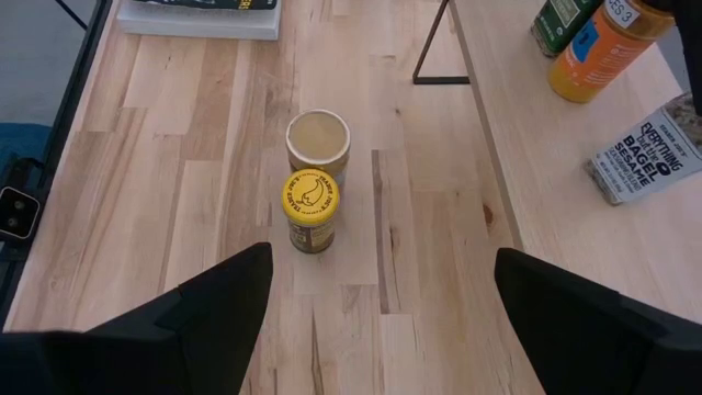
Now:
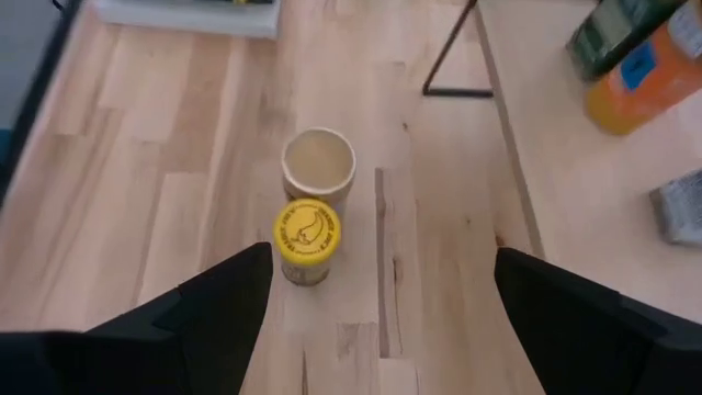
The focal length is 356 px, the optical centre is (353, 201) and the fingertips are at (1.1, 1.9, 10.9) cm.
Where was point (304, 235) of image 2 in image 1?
[307, 198]
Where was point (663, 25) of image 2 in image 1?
[602, 3]
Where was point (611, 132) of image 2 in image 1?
[572, 100]
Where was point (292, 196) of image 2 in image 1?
[296, 169]
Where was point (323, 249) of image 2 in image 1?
[324, 209]
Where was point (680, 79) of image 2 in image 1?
[618, 48]
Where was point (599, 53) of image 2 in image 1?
[556, 32]
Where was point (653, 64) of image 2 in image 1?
[595, 36]
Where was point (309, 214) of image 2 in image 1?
[311, 181]
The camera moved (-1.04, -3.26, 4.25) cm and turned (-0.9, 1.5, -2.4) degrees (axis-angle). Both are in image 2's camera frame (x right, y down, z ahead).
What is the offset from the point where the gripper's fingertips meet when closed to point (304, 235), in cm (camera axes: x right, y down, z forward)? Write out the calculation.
In image 1: (307, 198)
Lens distortion: small
Corrected for the turn = (307, 198) rotated by (0.9, -1.5, 2.4) degrees = (298, 190)
Shift in y = 190 - 235 = -45 px
Pixels from centre = 190 - 201 = -11 px
Depth = (focal length * move down - pixels from centre * move ahead) / shift = (356 * (-3.26) - (-11) * 4.25) / (-45) = (-1160.56 - (-46.75)) / (-45) = -1113.81 / (-45) = 24.8 cm
Right of the camera = (x - centre x) * depth / focal length = (304 - 353) * 24.8 / 356 = -3.4 cm
Down from the camera = (y - centre y) * depth / focal length = (235 - 201) * 24.8 / 356 = 2.4 cm
From the fingertips = (right, down, depth) - fingertips = (-3.4, 2.4, 24.8) - (1.1, 1.9, 10.9) = (-4.5, 0.5, 13.9) cm
Is that point where the fingertips would close? no
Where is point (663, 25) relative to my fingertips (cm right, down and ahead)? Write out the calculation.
In image 1: (602, 3)
Lens distortion: small
Corrected for the turn = (602, 3) rotated by (0.9, -1.5, 2.4) degrees = (598, 10)
Shift in x = 598 - 663 = -65 px
Pixels from centre = 598 - 353 = 245 px
Depth = (focal length * move right - pixels from centre * move ahead) / shift = (356 * (-1.04) - 245 * 4.25) / (-65) = (-370.24 - 1041.25) / (-65) = -1411.49 / (-65) = 21.7 cm
Right of the camera ~ 19.1 cm
Down from the camera ~ -10.8 cm
From the fingertips = (right, down, depth) - fingertips = (19.1, -10.8, 21.7) - (1.1, 1.9, 10.9) = (18.0, -12.7, 10.8) cm
Is that point where the fingertips would close? no
